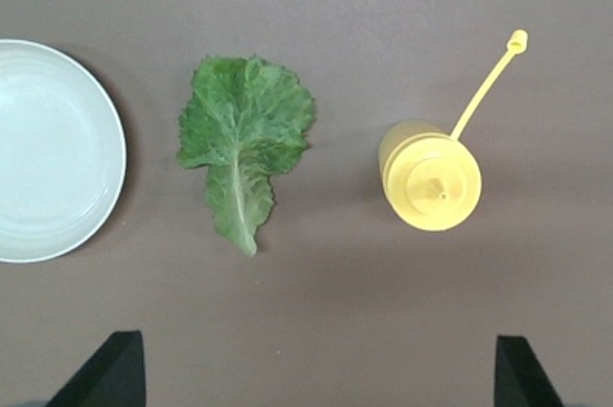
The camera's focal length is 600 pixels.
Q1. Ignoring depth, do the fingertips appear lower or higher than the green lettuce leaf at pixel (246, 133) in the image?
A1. Lower.

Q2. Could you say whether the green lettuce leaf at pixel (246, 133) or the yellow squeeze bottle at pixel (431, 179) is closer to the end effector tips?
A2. The yellow squeeze bottle.

